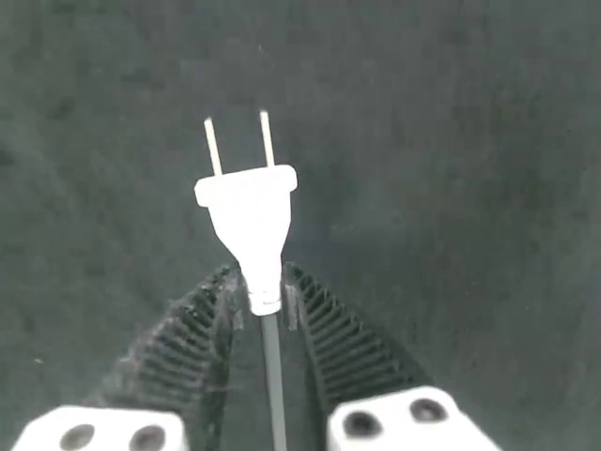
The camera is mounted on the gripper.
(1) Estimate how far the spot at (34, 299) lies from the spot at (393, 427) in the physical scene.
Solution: Estimated: 124 millimetres.
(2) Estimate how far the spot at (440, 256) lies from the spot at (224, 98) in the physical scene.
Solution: Estimated: 98 millimetres.
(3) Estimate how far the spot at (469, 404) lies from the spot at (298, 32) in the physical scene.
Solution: Estimated: 163 millimetres.
